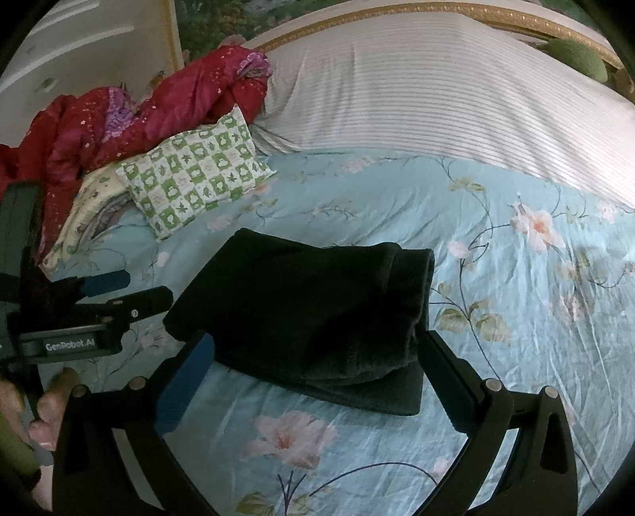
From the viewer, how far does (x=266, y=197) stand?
493mm

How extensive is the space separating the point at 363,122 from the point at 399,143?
94 millimetres

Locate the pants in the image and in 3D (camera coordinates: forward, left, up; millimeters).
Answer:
(310, 310), at (178, 4, -36)

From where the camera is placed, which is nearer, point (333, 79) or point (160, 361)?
point (160, 361)

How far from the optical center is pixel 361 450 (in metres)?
0.134

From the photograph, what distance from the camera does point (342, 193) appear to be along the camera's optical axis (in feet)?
1.395

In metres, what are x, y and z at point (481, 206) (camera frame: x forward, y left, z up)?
(0.309, -0.258, 0.085)

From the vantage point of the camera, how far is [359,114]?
0.463m

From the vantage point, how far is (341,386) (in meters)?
0.149

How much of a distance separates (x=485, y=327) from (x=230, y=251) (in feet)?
0.894

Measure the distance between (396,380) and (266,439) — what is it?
10.8cm

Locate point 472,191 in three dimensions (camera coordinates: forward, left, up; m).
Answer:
(0.334, -0.261, 0.116)

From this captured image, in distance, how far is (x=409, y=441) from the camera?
5.14 inches

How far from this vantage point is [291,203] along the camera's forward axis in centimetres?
44.1

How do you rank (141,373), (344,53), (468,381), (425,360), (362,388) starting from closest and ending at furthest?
(468,381)
(425,360)
(362,388)
(141,373)
(344,53)

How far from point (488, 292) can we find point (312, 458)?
23.1cm

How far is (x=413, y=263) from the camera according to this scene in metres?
0.172

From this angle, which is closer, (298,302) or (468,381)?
(468,381)
